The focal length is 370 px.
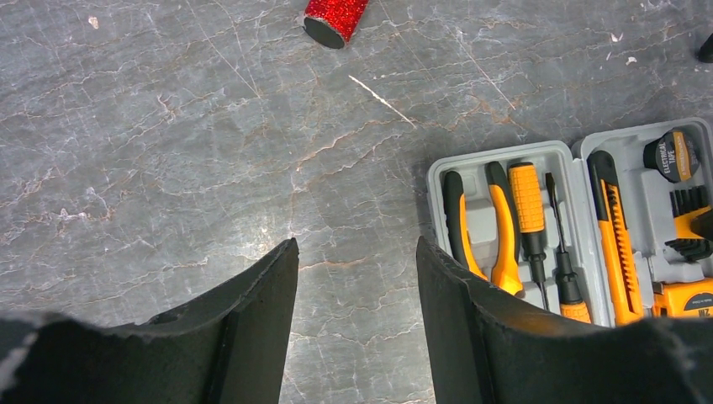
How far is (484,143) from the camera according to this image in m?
0.31

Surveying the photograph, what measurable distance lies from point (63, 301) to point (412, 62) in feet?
1.08

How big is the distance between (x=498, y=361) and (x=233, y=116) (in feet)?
0.90

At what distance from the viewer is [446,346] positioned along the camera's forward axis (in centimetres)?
9.7

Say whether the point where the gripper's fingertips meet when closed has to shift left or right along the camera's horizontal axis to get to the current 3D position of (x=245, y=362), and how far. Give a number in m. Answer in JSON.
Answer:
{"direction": "left", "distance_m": 0.023}

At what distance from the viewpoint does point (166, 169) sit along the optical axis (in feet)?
0.92

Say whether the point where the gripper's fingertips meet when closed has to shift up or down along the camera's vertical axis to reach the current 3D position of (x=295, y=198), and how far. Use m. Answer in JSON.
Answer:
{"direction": "up", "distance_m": 0.023}

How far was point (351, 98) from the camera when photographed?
0.975ft

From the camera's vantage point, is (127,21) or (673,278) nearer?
(127,21)

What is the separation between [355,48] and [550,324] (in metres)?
0.28

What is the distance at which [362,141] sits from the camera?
0.30 metres

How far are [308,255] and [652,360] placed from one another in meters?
0.27

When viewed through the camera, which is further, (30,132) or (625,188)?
(625,188)

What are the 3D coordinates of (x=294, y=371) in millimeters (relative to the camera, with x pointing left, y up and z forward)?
(54, -133, 287)

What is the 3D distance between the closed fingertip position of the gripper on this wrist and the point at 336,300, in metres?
0.15

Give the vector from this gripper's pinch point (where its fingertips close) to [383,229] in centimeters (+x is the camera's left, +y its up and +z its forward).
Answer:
(-1.9, -0.3, 14.8)

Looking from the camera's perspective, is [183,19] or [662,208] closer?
[183,19]

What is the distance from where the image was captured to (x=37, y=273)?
0.884 ft

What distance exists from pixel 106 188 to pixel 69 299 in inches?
3.42

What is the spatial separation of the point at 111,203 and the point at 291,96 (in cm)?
16.0

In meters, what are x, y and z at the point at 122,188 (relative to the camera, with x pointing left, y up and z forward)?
(0.184, 0.011, 0.277)

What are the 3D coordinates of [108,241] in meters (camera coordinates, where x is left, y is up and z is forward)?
(0.194, -0.029, 0.275)

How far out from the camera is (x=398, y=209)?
0.30 m

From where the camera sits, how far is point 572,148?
0.31 meters

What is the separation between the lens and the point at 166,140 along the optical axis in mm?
281
